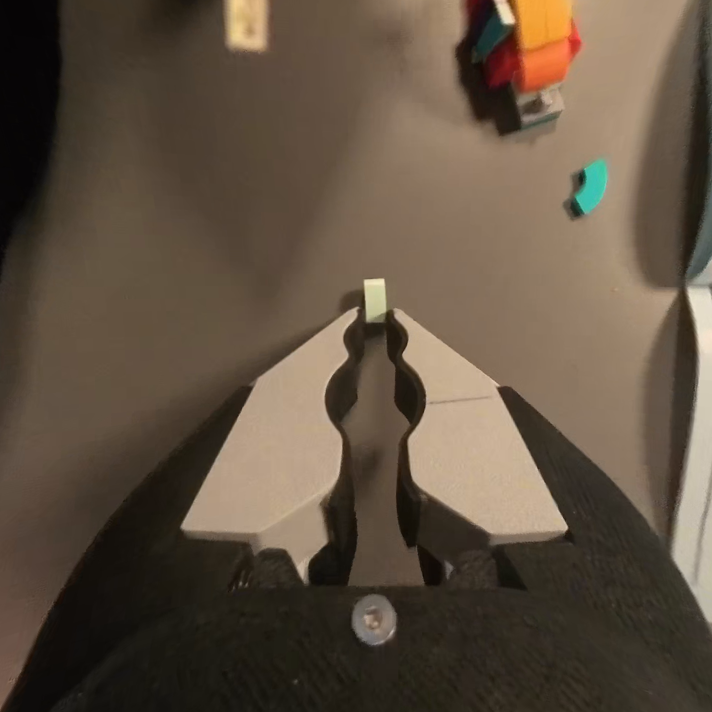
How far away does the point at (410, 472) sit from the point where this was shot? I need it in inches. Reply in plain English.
From where the picture was taken, the point at (410, 472) is about 2.9 inches away.
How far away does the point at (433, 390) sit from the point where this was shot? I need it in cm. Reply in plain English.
The depth of the point at (433, 390) is 9.4 centimetres.
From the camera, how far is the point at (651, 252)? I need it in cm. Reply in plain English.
Seen from the camera, the point at (651, 252) lies at a depth of 14.1 centimetres.
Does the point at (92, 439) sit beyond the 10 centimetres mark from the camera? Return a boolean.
True
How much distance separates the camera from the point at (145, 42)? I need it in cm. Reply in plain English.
In camera coordinates, the point at (145, 42) has a depth of 17.0 centimetres.
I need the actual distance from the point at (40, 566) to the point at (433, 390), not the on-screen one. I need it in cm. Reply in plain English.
The direct distance between the point at (40, 566) and the point at (433, 390) works out to 19.7 centimetres.
